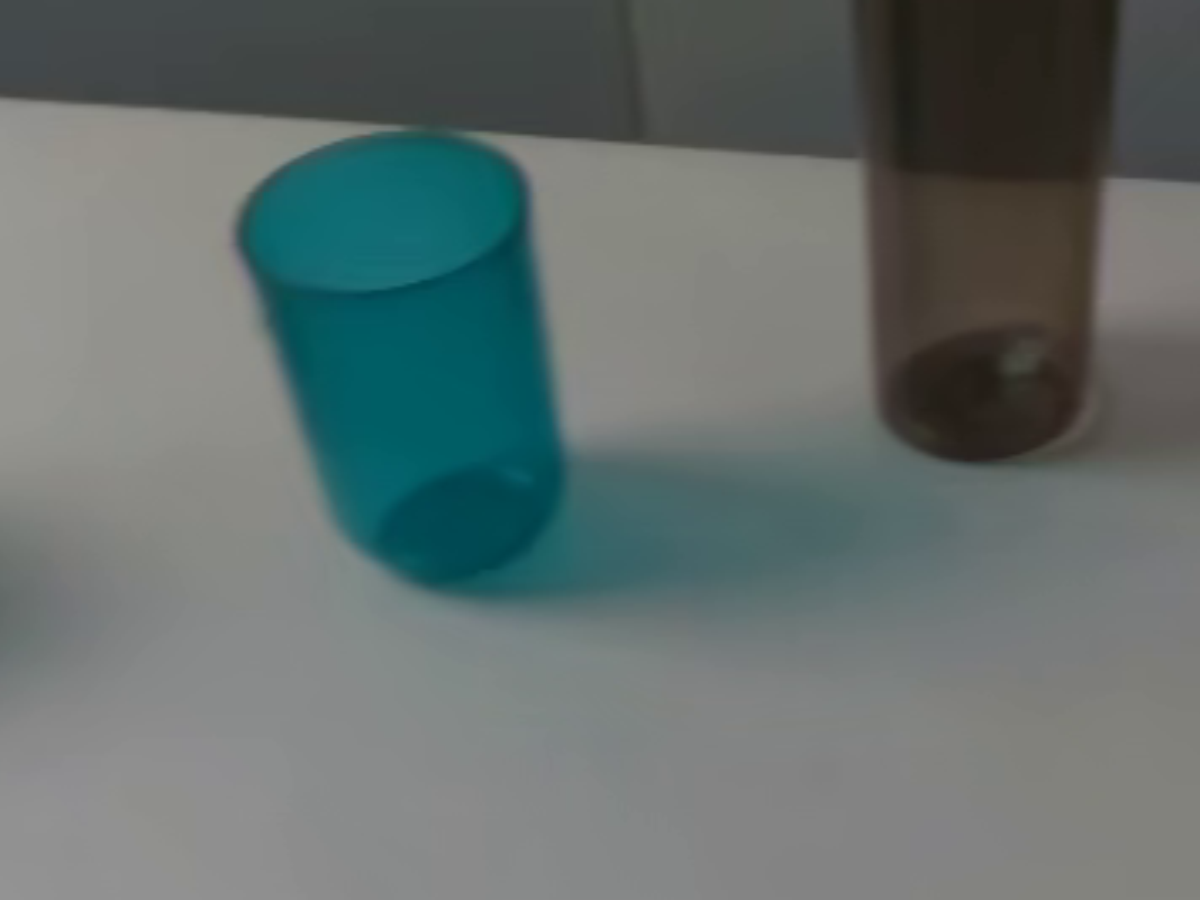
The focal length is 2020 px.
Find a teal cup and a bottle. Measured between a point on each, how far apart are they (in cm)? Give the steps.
Teal cup: pixel (412, 348), depth ≈ 48.8 cm
Bottle: pixel (985, 197), depth ≈ 51.2 cm
Difference in the image plane ≈ 14.5 cm
Depth difference = 51.2 - 48.8 = 2.4 cm
Straight-line distance = √(difference in the image plane² + depth difference²) = √(14.5² + 2.4²) = 14.7 cm
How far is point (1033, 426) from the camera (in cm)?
57.1
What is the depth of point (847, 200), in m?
0.665
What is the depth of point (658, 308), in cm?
62.8
